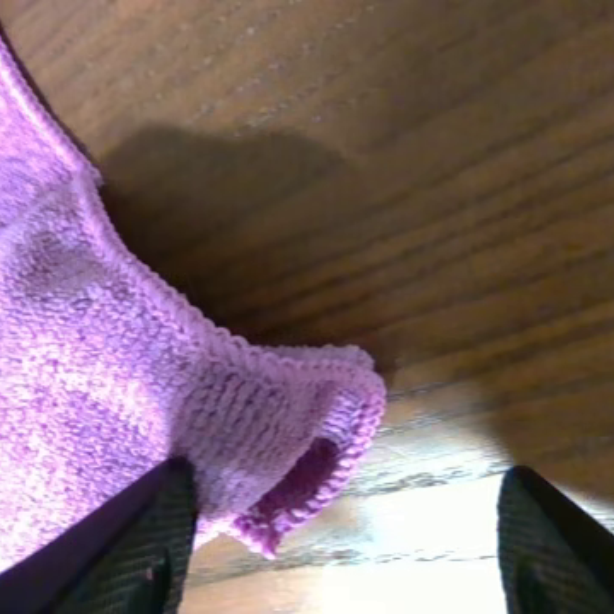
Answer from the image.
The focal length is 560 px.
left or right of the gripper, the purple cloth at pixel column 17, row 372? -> left
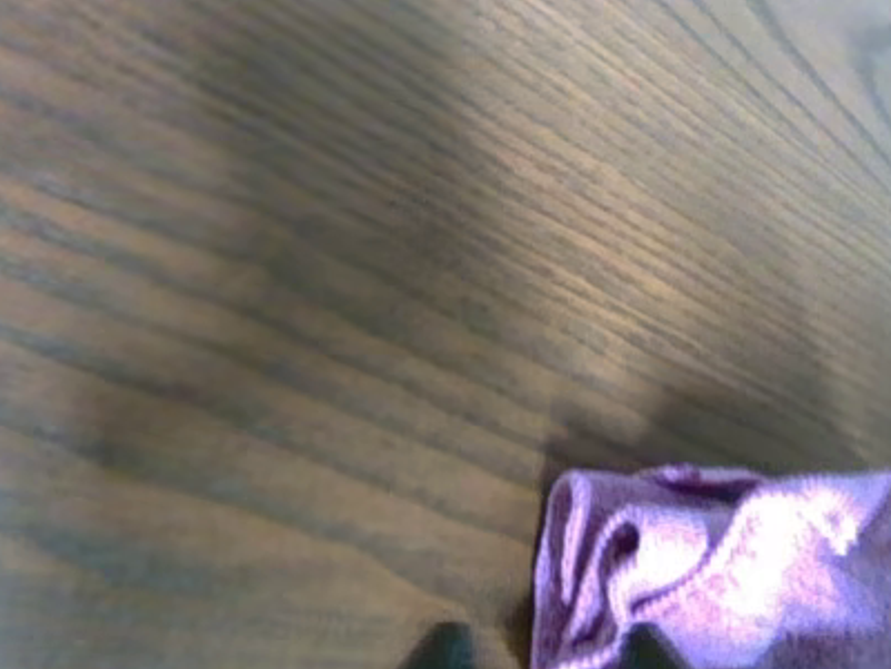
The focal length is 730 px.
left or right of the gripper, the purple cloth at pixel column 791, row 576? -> right
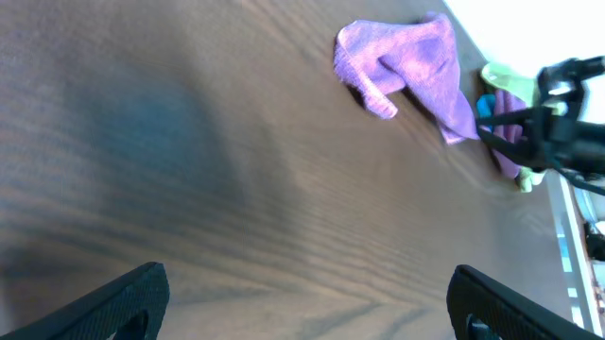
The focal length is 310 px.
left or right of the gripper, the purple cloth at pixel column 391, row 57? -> right
